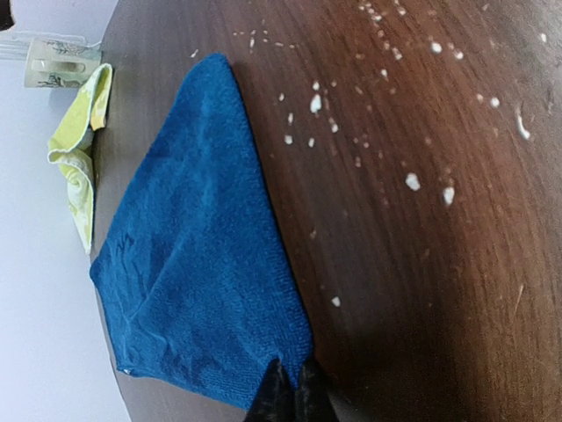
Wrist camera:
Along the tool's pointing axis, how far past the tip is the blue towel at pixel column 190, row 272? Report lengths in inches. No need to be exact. 2
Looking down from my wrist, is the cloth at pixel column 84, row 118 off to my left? yes
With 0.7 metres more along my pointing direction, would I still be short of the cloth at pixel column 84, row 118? no
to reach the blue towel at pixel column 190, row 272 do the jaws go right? no
